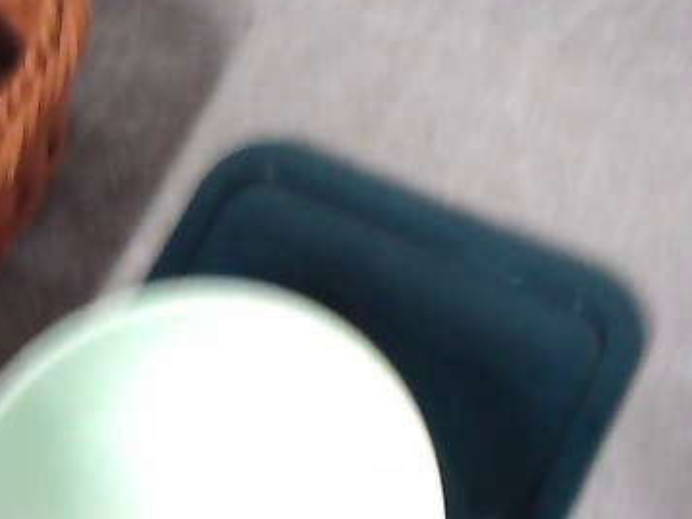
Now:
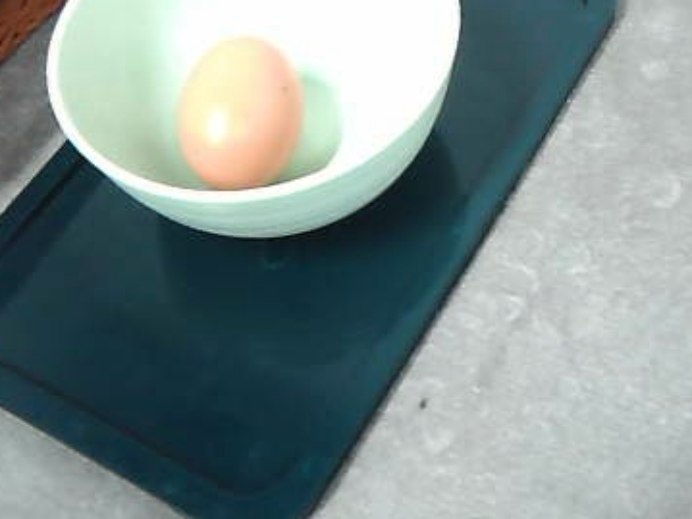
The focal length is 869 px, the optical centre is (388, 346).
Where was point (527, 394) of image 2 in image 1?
out of view
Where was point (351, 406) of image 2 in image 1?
out of view
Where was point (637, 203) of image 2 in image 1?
out of view
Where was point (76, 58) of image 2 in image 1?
out of view
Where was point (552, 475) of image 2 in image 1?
out of view
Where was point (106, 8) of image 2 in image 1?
[2, 477]
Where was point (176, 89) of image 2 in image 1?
[104, 512]
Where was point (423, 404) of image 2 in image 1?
out of view
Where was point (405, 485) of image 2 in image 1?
out of view
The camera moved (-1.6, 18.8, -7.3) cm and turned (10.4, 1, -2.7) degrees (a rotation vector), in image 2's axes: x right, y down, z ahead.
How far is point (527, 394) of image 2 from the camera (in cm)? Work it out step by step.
Match in image 1: out of view, so can't triangulate
Estimated depth ~ 28.2 cm
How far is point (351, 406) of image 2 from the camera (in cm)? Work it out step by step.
Match in image 1: out of view, so can't triangulate
Estimated depth ~ 27.9 cm
